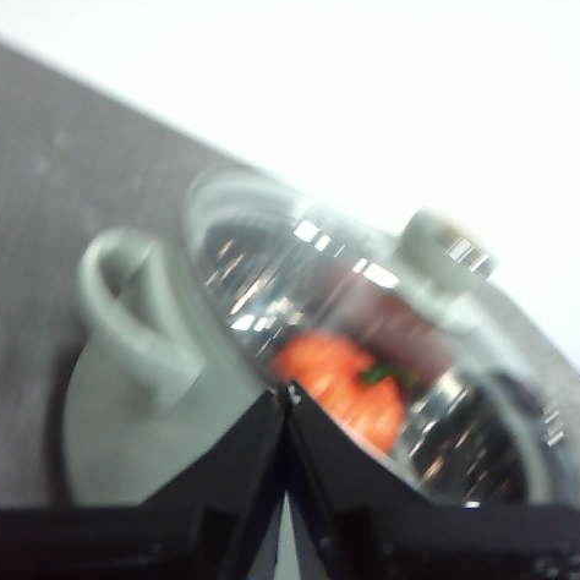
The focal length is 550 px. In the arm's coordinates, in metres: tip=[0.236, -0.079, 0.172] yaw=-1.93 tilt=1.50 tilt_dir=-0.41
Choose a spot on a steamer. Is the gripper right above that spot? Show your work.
Steamer: pixel (148, 397)
Going straight down, the gripper lands: below the image
Error right in the image ~ -0.017 m
Error up in the image ~ 0.072 m
Image right, in the arm's axes = (cos(yaw), sin(yaw)) = (cos(-1.93), sin(-1.93)) = (-0.352, -0.936)
Image up, in the arm's axes = (-sin(yaw), cos(yaw)) = (0.936, -0.352)
Move = error right * image right + error up * image up = -0.017 * (-0.352, -0.936) + 0.072 * (0.936, -0.352) = (0.073, -0.009) m
New position = tip + move = (0.236, -0.079) + (0.073, -0.009) = (0.309, -0.088) m
Length of the move = sqrt(0.073**2 + (-0.009)**2) = 0.074 m
Lined up (within 0.02 m)? 0.074 >= 0.02, so no
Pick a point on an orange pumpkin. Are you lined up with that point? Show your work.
Orange pumpkin: pixel (343, 378)
Going straight down, the gripper lands: below the image
Error right in the image ~ 0.073 m
Error up in the image ~ 0.133 m
Image right, in the arm's axes = (cos(yaw), sin(yaw)) = (cos(-1.93), sin(-1.93)) = (-0.352, -0.936)
Image up, in the arm's axes = (-sin(yaw), cos(yaw)) = (0.936, -0.352)
Move = error right * image right + error up * image up = 0.073 * (-0.352, -0.936) + 0.133 * (0.936, -0.352) = (0.099, -0.115) m
New position = tip + move = (0.236, -0.079) + (0.099, -0.115) = (0.335, -0.194) m
Length of the move = sqrt(0.099**2 + (-0.115)**2) = 0.152 m
Lined up (within 0.02 m)? 0.152 >= 0.02, so no
